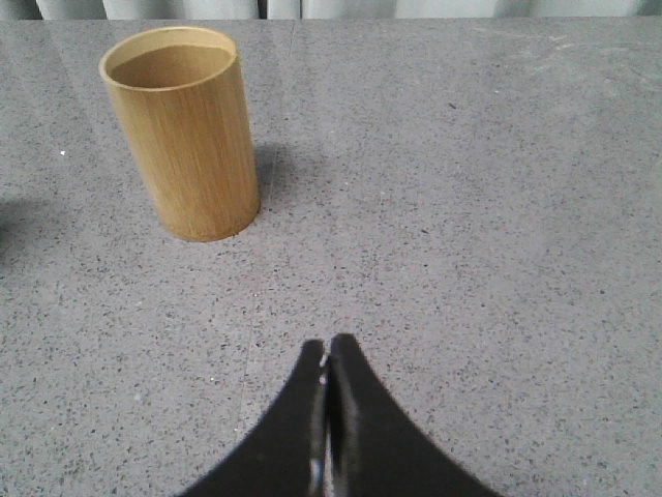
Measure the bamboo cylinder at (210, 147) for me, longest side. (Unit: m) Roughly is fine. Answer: 0.15 m
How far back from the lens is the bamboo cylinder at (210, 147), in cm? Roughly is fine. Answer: 32 cm
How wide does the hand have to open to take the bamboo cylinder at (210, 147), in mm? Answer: 77 mm
